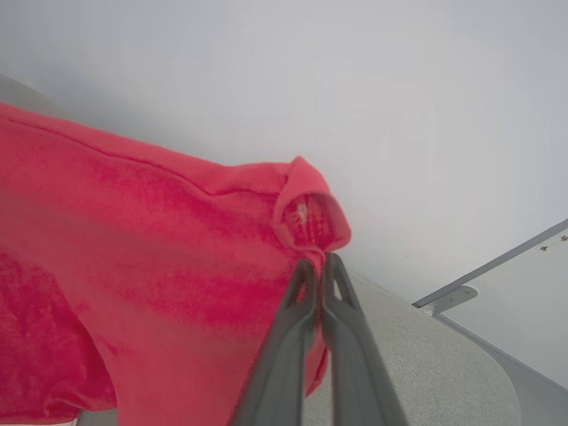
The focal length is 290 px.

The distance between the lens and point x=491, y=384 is 0.384 meters.
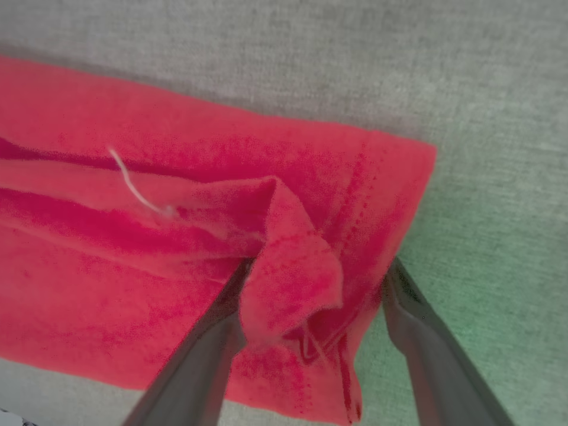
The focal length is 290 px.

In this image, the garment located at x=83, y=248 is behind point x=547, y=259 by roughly 0.037 meters.
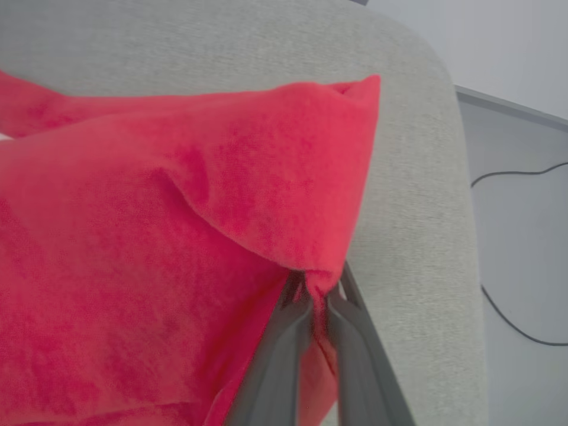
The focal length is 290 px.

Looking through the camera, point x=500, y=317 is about 0.634 meters away.
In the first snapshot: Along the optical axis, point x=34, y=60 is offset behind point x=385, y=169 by 0.100 meters.
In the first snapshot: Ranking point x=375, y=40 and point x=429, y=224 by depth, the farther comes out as point x=429, y=224.
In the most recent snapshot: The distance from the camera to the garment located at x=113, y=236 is 0.156 meters.
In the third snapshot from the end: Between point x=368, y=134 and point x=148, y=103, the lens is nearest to point x=368, y=134.
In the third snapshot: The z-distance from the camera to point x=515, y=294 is 0.648 meters.
